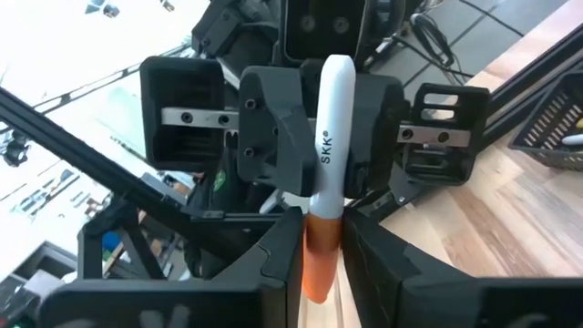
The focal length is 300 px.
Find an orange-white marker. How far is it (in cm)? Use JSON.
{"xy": [322, 232], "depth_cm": 9.7}
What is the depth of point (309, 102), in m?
0.144
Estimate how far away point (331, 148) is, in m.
0.093
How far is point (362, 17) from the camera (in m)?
0.165
